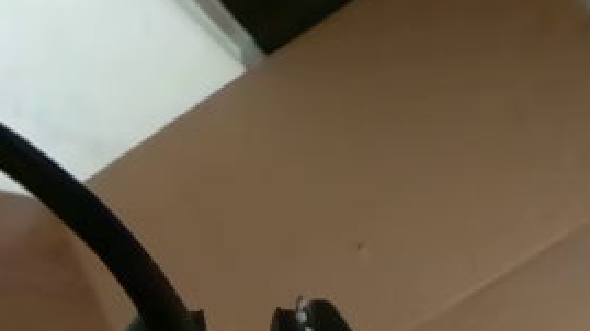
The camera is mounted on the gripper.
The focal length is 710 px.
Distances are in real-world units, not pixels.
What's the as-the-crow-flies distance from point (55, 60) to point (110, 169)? ~0.338m
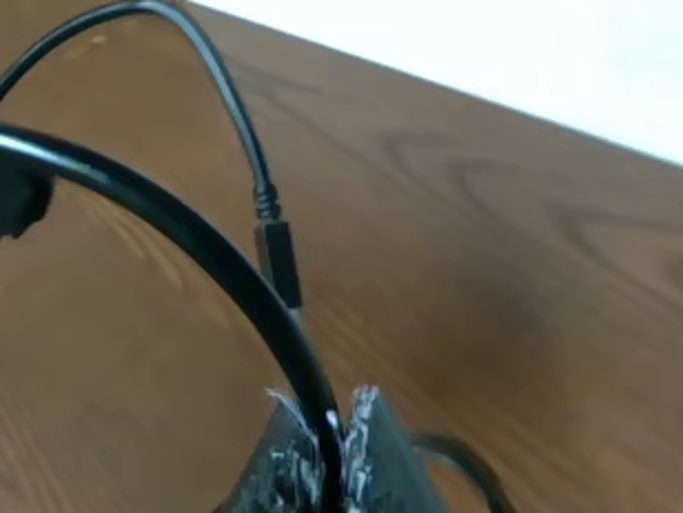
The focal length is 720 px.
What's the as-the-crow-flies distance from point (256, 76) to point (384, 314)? ~0.411m
